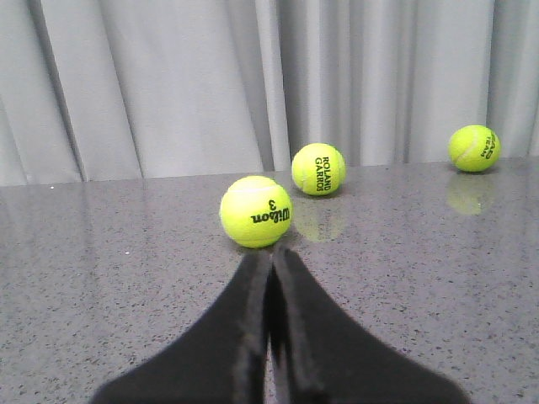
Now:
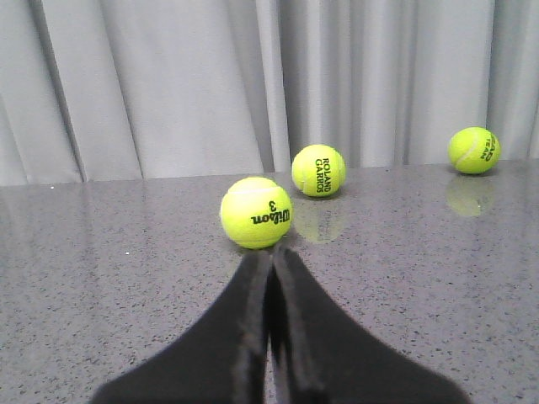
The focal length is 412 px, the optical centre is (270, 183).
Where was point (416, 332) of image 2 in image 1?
[416, 331]
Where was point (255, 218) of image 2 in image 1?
[255, 217]
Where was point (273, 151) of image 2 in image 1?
[273, 150]
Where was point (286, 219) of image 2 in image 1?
[286, 218]
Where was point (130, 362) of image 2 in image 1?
[130, 362]
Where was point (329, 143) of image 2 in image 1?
[329, 142]
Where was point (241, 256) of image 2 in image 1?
[241, 255]
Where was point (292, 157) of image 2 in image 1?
[292, 156]
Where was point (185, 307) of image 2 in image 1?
[185, 307]
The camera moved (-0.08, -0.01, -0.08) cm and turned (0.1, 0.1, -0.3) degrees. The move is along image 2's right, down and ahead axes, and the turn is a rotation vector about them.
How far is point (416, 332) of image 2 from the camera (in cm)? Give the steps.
In image 1: (416, 331)
Lens distortion: small
With the camera's turn undone = (416, 331) rotated by (-0.1, -0.1, 0.3) degrees = (415, 332)
Parallax in x = 415 − 416 = -1 px, too small to triangulate
Depth ≈ 26.4 cm
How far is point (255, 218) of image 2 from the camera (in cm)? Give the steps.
In image 1: (255, 217)
Lens distortion: small
With the camera's turn undone = (255, 217) rotated by (-0.1, -0.1, 0.3) degrees = (254, 218)
Parallax in x = 254 − 255 = -1 px, too small to triangulate
Depth ≈ 36.1 cm
